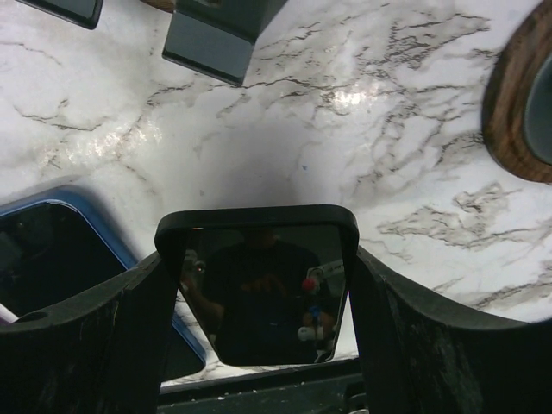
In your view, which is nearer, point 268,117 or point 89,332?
point 89,332

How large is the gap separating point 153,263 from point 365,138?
0.10 metres

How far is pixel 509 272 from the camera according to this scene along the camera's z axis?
210 millimetres

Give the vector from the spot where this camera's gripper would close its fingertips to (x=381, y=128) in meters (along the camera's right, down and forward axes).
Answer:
(0.052, -0.055, 0.000)

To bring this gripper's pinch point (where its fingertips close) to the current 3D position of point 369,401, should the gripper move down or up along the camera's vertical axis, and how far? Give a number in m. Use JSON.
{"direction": "down", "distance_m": 0.044}

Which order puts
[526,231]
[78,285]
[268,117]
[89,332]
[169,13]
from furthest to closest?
[526,231] > [78,285] > [268,117] > [169,13] > [89,332]

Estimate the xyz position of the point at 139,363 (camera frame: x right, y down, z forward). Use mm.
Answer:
(-42, 47, 102)

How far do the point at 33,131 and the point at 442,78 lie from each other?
16.9 cm

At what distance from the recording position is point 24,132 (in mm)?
135

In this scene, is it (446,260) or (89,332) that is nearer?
(89,332)

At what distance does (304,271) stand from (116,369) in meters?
0.07

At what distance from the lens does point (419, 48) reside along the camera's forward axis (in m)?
0.13

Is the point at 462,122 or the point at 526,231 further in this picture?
the point at 526,231

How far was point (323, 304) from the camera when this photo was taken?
0.457ft

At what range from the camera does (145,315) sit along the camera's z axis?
10.6cm

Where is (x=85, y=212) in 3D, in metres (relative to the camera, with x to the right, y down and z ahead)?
(-0.085, 0.002, 0.148)

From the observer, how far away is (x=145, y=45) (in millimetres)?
123

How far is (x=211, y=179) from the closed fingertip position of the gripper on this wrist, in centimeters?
4.1

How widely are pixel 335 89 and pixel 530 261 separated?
0.554 feet

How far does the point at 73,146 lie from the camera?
0.459 feet

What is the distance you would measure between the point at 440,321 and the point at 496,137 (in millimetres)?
119

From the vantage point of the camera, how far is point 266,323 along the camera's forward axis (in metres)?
0.15

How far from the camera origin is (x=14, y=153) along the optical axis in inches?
5.48

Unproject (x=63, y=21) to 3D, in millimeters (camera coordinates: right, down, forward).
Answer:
(-75, -65, 116)

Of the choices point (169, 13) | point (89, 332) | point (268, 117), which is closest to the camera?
point (89, 332)

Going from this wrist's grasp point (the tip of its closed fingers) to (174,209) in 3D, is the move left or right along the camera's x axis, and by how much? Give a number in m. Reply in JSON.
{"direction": "left", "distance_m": 0.043}

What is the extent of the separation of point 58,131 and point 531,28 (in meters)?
0.19
